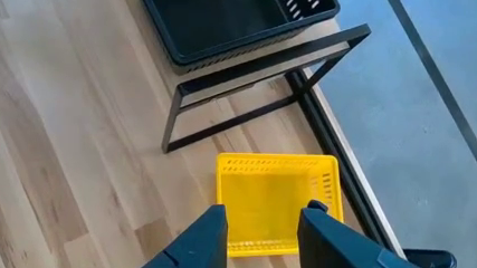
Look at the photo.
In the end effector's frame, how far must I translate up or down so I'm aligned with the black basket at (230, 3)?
The gripper's vertical error to the black basket at (230, 3), expressed in its own frame, is 7.1 centimetres up.
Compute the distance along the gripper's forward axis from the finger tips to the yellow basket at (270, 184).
About 33.6 centimetres, forward only.
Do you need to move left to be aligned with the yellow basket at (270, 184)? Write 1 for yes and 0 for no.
0
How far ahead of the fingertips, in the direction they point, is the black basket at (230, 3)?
28.9 centimetres.
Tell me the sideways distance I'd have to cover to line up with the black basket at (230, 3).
About 1.3 centimetres left, I think.
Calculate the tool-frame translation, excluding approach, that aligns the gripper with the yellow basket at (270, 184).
It's 3.9 centimetres right and 14.6 centimetres down in the gripper's frame.
